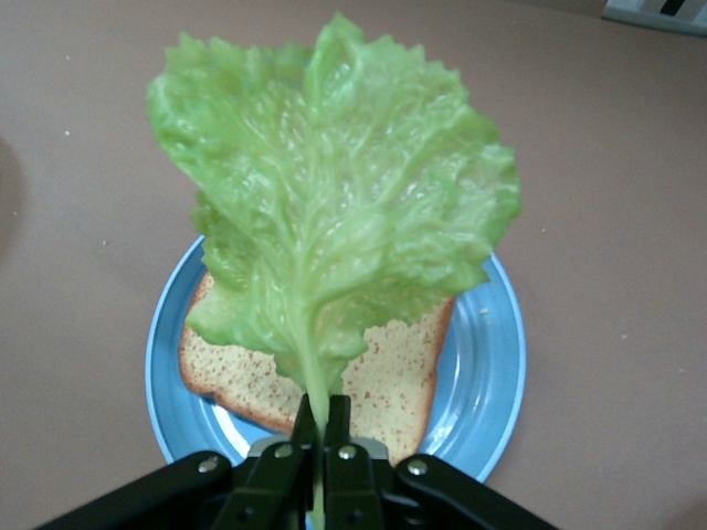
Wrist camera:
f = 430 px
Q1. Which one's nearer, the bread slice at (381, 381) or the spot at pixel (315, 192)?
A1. spot at pixel (315, 192)

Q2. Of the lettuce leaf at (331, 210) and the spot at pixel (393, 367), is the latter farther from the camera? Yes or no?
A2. yes

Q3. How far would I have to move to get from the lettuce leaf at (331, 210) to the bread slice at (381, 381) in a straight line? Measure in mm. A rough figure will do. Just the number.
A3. 118

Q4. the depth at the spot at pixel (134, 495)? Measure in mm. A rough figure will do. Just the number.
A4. 99

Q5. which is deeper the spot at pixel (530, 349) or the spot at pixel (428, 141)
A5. spot at pixel (530, 349)

